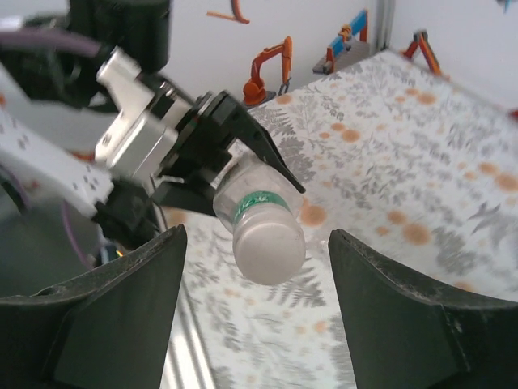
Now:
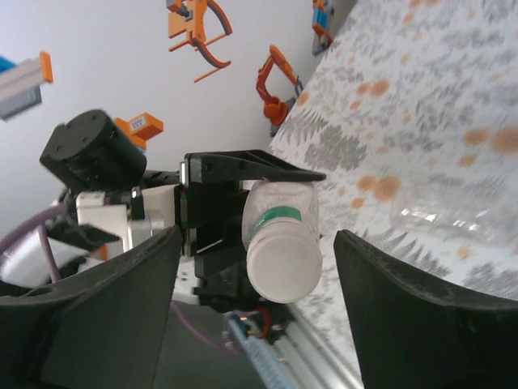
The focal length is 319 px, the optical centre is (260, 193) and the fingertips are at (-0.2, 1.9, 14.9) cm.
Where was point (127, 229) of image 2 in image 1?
[140, 117]
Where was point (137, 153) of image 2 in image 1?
[166, 48]
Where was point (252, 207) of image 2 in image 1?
[249, 178]
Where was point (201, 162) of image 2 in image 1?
[234, 108]
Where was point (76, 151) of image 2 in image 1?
[120, 2]
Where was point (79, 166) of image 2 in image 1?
[110, 17]
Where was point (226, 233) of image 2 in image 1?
[191, 178]
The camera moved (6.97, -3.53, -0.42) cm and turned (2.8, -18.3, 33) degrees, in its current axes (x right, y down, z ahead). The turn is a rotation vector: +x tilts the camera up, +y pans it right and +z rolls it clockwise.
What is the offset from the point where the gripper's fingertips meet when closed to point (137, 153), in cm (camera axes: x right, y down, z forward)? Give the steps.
In image 1: (166, 48)
Lens distortion: small
Corrected for the turn = (166, 48) rotated by (-2.8, 18.3, -33) degrees = (213, 116)
Parallax in x = 213 − 137 = 76 px
Pixels from centre = 213 − 260 = -47 px
Depth = (focal length × move right − pixels from centre × move ahead) / parallax = (319 × 6.97 − (-47) × (-0.42)) / 76 = (2223.43 − 19.74) / 76 = 2203.69 / 76 = 29.0 cm
Right of the camera = (x − centre x) × depth / focal length = (137 − 260) × 29.0 / 319 = -11.2 cm
Down from the camera = (y − centre y) × depth / focal length = (153 − 193) × 29.0 / 319 = -3.6 cm
Offset = (right, down, depth) − fingertips = (-11.2, -3.6, 29.0) − (-0.2, 1.9, 14.9) = (-11.0, -5.5, 14.1) cm
Between the fingers? no
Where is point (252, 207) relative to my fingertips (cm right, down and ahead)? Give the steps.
In image 1: (249, 178)
Lens distortion: small
Corrected for the turn = (249, 178) rotated by (-2.8, 18.3, -33) degrees = (345, 172)
Parallax in x = 345 − 252 = 93 px
Pixels from centre = 345 − 260 = 85 px
Depth = (focal length × move right − pixels from centre × move ahead) / parallax = (319 × 6.97 − 85 × (-0.42)) / 93 = (2223.43 − (-35.7)) / 93 = 2259.13 / 93 = 24.3 cm
Right of the camera = (x − centre x) × depth / focal length = (252 − 260) × 24.3 / 319 = -0.6 cm
Down from the camera = (y − centre y) × depth / focal length = (207 − 193) × 24.3 / 319 = 1.1 cm
Offset = (right, down, depth) − fingertips = (-0.6, 1.1, 24.3) − (-0.2, 1.9, 14.9) = (-0.4, -0.8, 9.4) cm
Between the fingers? no
